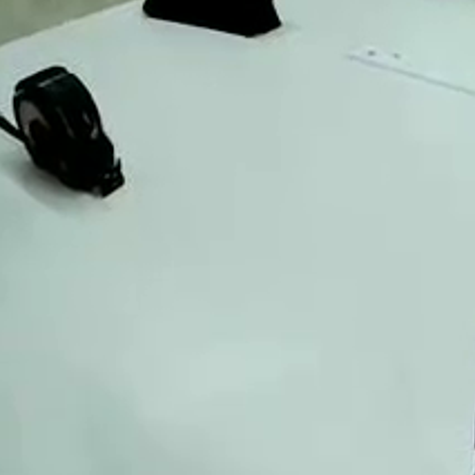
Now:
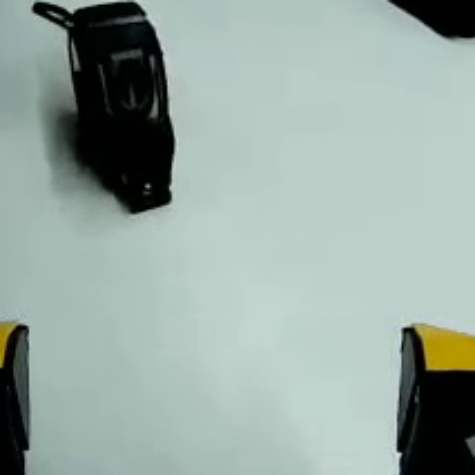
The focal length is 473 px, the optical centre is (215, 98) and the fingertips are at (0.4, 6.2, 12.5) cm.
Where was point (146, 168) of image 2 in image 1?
[103, 164]
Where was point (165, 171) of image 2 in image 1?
[115, 163]
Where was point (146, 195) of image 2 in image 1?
[110, 180]
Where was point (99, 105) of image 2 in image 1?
[61, 134]
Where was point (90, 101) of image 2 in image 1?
[48, 137]
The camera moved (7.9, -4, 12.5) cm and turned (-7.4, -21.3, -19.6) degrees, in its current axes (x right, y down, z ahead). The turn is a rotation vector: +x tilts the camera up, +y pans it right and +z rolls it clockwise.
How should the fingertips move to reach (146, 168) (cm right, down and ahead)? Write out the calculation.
Same point in image 1: (103, 164)
Lens distortion: small
With the camera's turn undone = (103, 164) rotated by (7.4, 21.3, 19.6) degrees = (273, 92)
Disparity in x = 273 - 146 = 127 px
Pixels from centre = 273 - 215 = 58 px
Depth = (focal length * move right - pixels from centre * move ahead) / disparity = (473 * 7.9 - 58 * 12.5) / 127 = (3736.7 - 725) / 127 = 3011.7 / 127 = 23.7 cm
Right of the camera = (x - centre x) * depth / focal length = (146 - 215) * 23.7 / 473 = -3.5 cm
Down from the camera = (y - centre y) * depth / focal length = (168 - 98) * 23.7 / 473 = 3.5 cm
Offset = (right, down, depth) - fingertips = (-3.5, 3.5, 23.7) - (0.4, 6.2, 12.5) = (-3.9, -2.7, 11.2) cm
Would closing now pinch that exact spot? no
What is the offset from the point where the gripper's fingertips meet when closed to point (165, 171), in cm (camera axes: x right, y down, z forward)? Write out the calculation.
Same point in image 1: (115, 163)
Lens distortion: small
With the camera's turn undone = (115, 163) rotated by (7.4, 21.3, 19.6) degrees = (285, 95)
Disparity in x = 285 - 165 = 120 px
Pixels from centre = 285 - 215 = 70 px
Depth = (focal length * move right - pixels from centre * move ahead) / disparity = (473 * 7.9 - 70 * 12.5) / 120 = (3736.7 - 875) / 120 = 2861.7 / 120 = 23.8 cm
Right of the camera = (x - centre x) * depth / focal length = (165 - 215) * 23.8 / 473 = -2.5 cm
Down from the camera = (y - centre y) * depth / focal length = (171 - 98) * 23.8 / 473 = 3.7 cm
Offset = (right, down, depth) - fingertips = (-2.5, 3.7, 23.8) - (0.4, 6.2, 12.5) = (-2.9, -2.5, 11.3) cm
Would closing now pinch that exact spot? no
